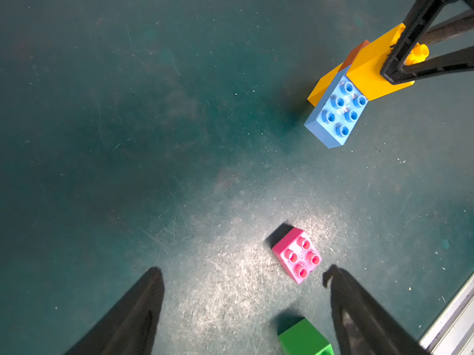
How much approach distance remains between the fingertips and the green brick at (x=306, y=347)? 37 mm
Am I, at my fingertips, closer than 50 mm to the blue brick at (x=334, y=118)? No
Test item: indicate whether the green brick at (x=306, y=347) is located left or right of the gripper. Right
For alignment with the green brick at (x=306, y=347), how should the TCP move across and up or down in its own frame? 49 mm right and 126 mm down
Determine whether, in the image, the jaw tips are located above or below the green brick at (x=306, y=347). Above
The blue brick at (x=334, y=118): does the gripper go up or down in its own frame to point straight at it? Up
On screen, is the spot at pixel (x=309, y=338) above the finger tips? No
